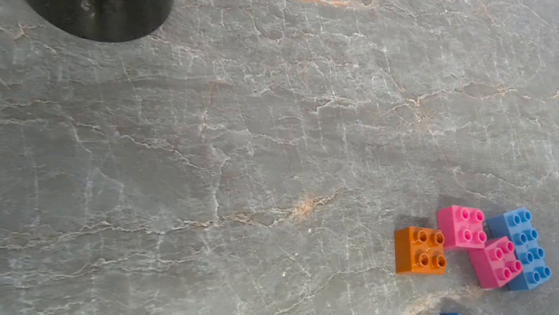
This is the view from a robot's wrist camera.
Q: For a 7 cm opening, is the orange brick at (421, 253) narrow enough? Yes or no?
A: yes
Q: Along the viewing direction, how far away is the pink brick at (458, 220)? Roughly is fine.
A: Maybe 31 cm.
